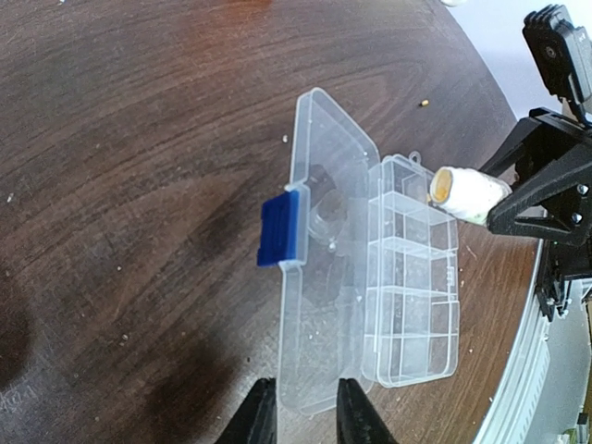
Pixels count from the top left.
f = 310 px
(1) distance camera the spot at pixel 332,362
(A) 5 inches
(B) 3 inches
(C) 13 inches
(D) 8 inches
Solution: (A) 5 inches
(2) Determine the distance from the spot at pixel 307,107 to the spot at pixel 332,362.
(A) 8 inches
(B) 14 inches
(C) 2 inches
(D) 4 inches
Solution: (D) 4 inches
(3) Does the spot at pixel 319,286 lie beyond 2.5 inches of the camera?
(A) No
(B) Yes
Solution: (B) Yes
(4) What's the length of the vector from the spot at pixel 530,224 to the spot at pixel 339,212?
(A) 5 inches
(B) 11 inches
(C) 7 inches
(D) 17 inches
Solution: (A) 5 inches
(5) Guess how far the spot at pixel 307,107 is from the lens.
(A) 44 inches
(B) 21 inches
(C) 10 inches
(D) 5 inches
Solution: (D) 5 inches
